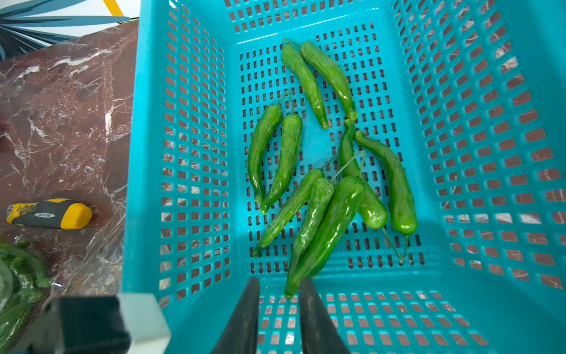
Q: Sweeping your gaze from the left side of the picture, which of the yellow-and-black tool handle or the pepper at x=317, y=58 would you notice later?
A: The pepper
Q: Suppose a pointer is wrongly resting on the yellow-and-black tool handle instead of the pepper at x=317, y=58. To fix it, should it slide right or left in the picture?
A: Right
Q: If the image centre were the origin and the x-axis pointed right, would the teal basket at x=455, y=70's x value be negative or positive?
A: Positive
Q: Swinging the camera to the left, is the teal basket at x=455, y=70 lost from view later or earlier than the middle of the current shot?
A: Earlier
